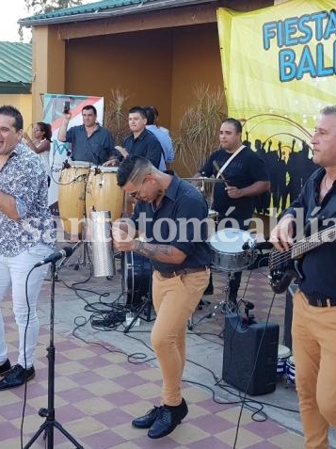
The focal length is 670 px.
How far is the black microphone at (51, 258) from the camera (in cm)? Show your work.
Opposite edges: (34, 266), (72, 247)
Physical span parallel to the image plane ≈ 24.0 cm
Span in pixels = √((72 - 34)² + (266 - 247)²) = 42 px
Distance from the camera = focal length · physical span / span in pixels = 670 · 24.0 / 42 = 382.9 cm
